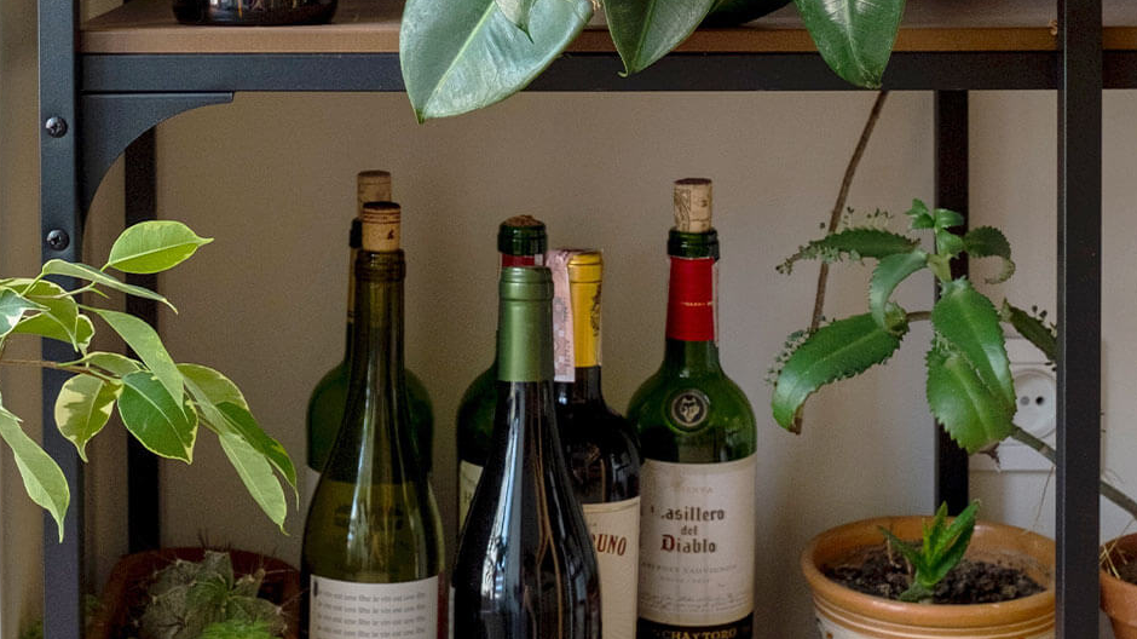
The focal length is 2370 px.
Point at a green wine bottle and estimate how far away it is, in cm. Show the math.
Location: (341, 373)
Edge pixels: (309, 500), (371, 172)
Size in pixels = √((371 - 309)² + (500 - 172)²) = 334 px
Real size ≈ 20.3 cm
Distance = focal length · real size / size in pixels = 2370 · 20.3 / 334 = 144.0 cm
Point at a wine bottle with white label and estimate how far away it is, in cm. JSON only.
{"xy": [373, 548], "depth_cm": 136.1}
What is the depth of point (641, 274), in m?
1.49
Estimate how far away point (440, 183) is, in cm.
148.5
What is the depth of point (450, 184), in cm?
148.5
